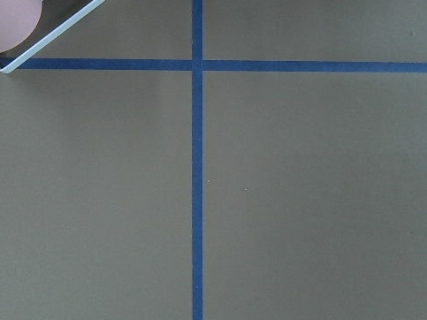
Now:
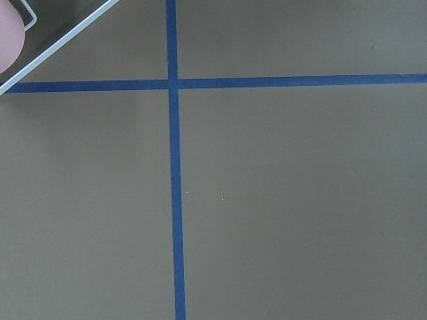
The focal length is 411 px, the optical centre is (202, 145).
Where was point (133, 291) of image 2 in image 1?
[149, 282]
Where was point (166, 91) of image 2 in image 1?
[190, 72]
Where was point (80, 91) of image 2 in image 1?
[98, 69]
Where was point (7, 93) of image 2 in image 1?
[20, 68]
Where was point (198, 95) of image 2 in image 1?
[223, 78]
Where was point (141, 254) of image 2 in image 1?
[157, 244]
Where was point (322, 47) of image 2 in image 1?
[357, 31]
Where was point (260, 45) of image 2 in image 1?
[291, 26]
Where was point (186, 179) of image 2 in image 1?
[208, 167]
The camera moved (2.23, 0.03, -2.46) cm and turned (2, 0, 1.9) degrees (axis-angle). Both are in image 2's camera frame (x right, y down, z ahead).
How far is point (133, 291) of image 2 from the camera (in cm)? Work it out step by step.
Match in image 1: (149, 282)
Lens distortion: small
With the camera's turn undone = (149, 282) rotated by (-2, 0, -1.9) degrees = (153, 300)
Disparity in x = 153 - 133 = 20 px
Pixels from centre = 153 - 202 = -49 px
Depth = (focal length · move right - pixels from centre · move ahead) / disparity = (411 · 2.23 - (-49) · (-2.46)) / 20 = (916.53 - 120.54) / 20 = 795.99 / 20 = 39.8 cm
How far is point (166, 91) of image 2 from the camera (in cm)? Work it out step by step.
Match in image 1: (190, 72)
Lens distortion: small
With the camera's turn undone = (190, 72) rotated by (-2, 0, -1.9) degrees = (188, 87)
Disparity in x = 188 - 166 = 22 px
Pixels from centre = 188 - 202 = -14 px
Depth = (focal length · move right - pixels from centre · move ahead) / disparity = (411 · 2.23 - (-14) · (-2.46)) / 22 = (916.53 - 34.44) / 22 = 882.09 / 22 = 40.1 cm
